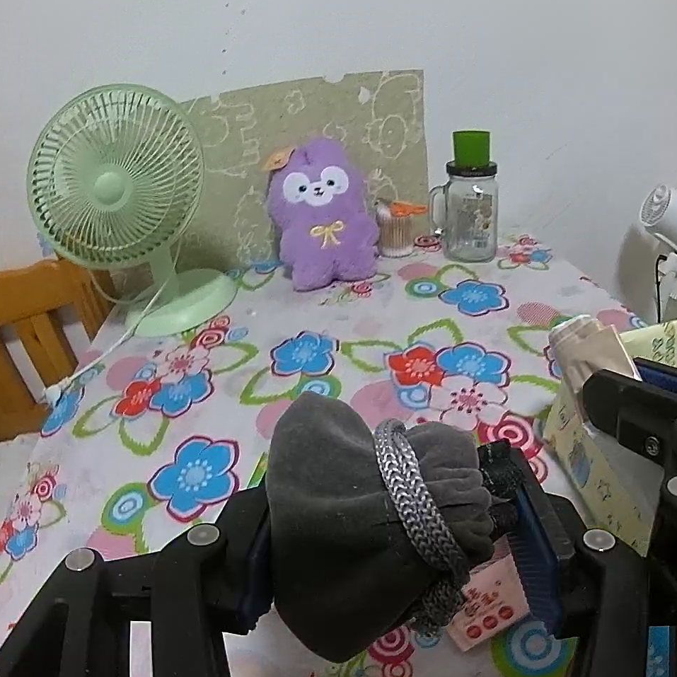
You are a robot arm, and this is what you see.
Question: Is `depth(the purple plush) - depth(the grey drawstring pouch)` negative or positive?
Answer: Positive.

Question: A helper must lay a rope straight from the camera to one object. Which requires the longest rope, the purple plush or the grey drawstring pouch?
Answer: The purple plush.

